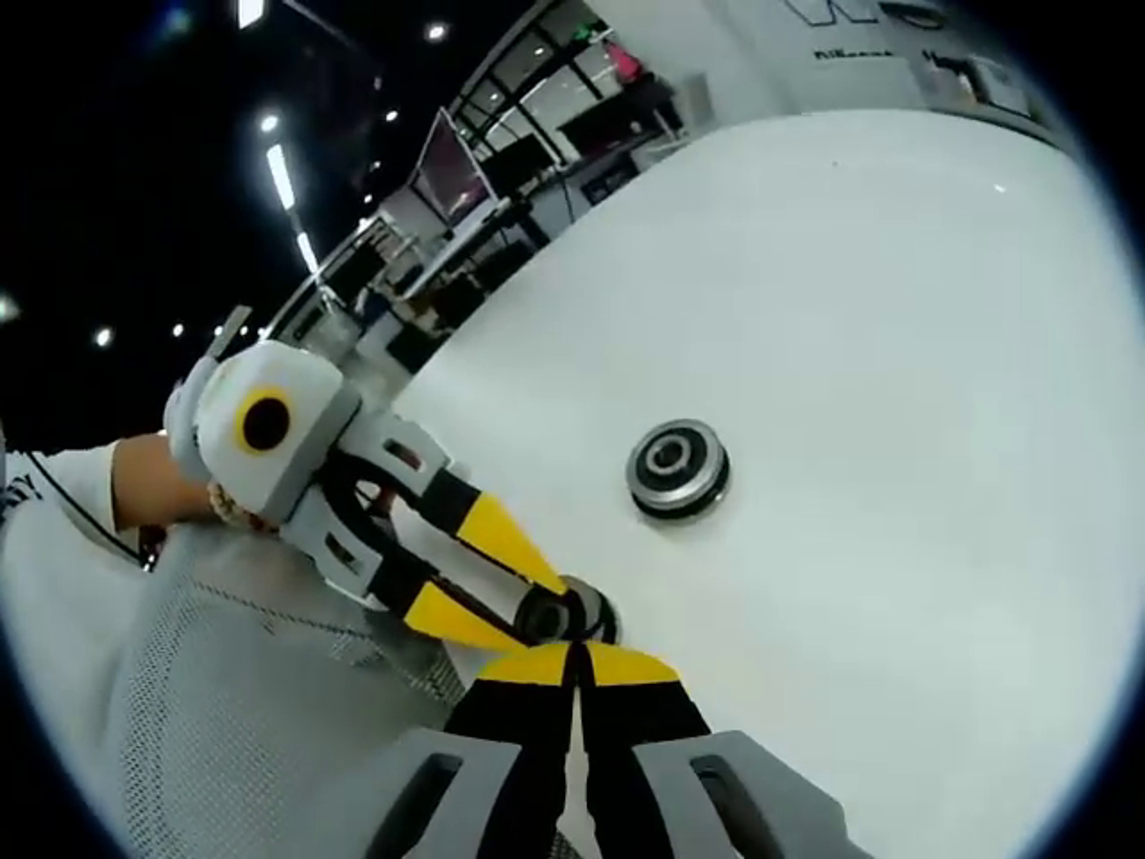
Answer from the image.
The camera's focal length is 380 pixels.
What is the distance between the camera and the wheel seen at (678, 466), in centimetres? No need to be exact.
14
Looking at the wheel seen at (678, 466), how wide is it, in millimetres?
41
